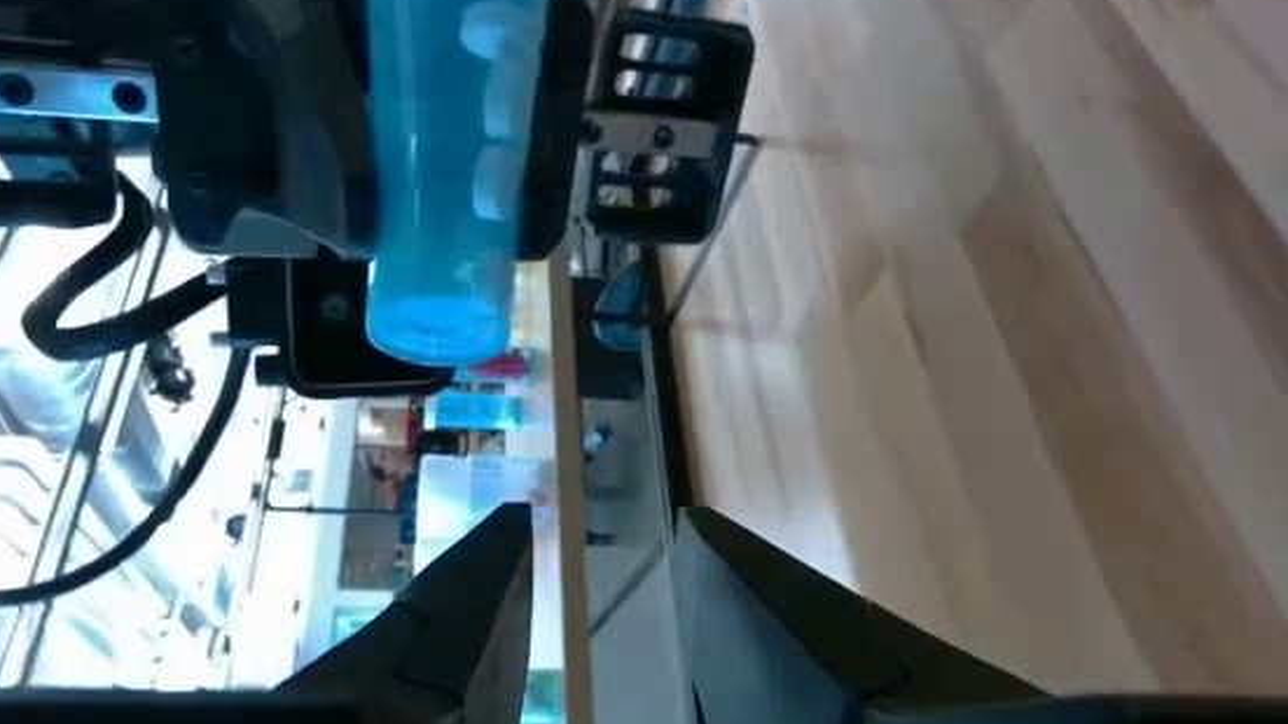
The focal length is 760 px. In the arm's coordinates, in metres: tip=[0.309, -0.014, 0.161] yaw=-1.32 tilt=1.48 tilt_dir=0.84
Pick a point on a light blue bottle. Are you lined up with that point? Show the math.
Light blue bottle: pixel (456, 31)
Spot straight below the gripper: right of the image
Gap right in the image ≈ 0.049 m, ignoring height (the point only appears left of the landing spot because of the viewpoint)
Gap up in the image ≈ 0.044 m
Image right, in the arm's axes = (cos(yaw), sin(yaw)) = (cos(-1.32), sin(-1.32)) = (0.248, -0.969)
Image up, in the arm's axes = (-sin(yaw), cos(yaw)) = (0.969, 0.248)
Move = gap right × image right + gap up × image up = 0.049 × (0.248, -0.969) + 0.044 × (0.969, 0.248) = (0.055, -0.037) m
Target = tip + move = (0.309, -0.014) + (0.055, -0.037) = (0.364, -0.051) m
Length of the move = √(0.055² + (-0.037)²) = 0.066 m
Lined up (within 0.02 m)? 0.066 ≥ 0.02, so no
